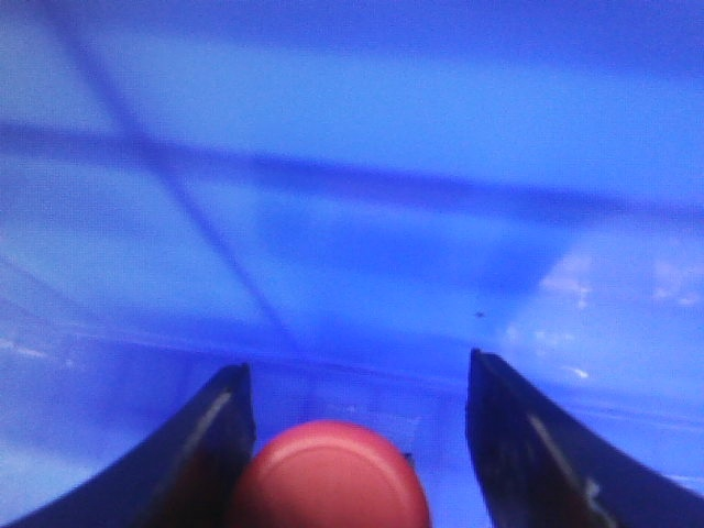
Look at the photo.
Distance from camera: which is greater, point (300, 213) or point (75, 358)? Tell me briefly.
Point (75, 358) lies farther out.
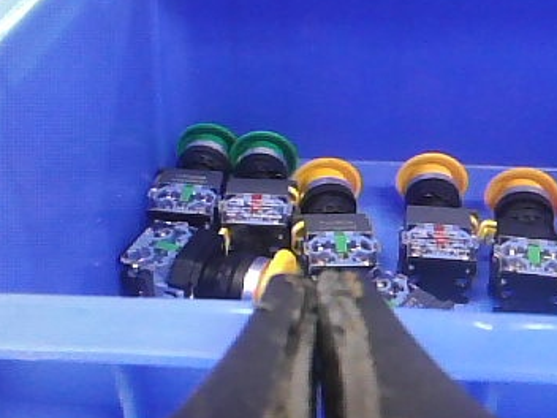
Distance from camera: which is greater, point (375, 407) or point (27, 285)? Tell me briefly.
Point (27, 285) lies farther out.
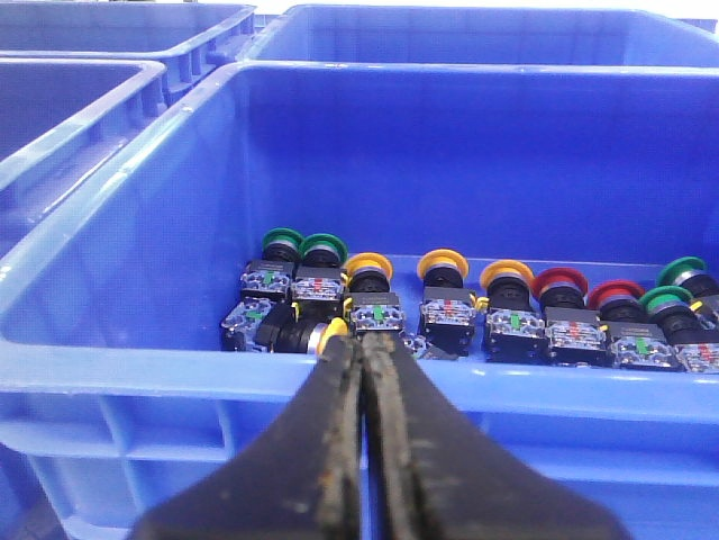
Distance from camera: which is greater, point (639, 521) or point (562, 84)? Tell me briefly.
Point (562, 84) lies farther out.
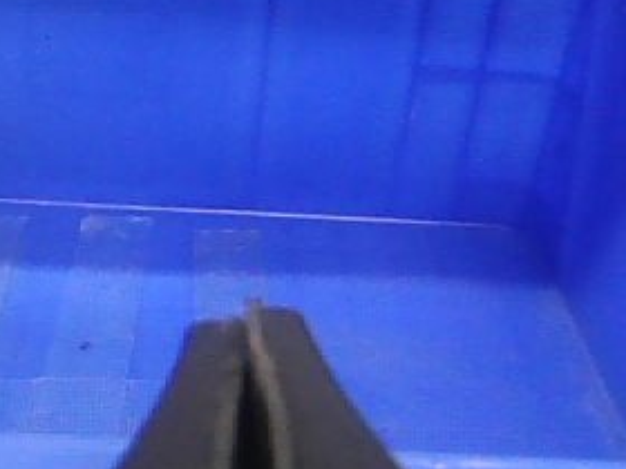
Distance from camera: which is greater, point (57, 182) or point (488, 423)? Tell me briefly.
Point (57, 182) lies farther out.
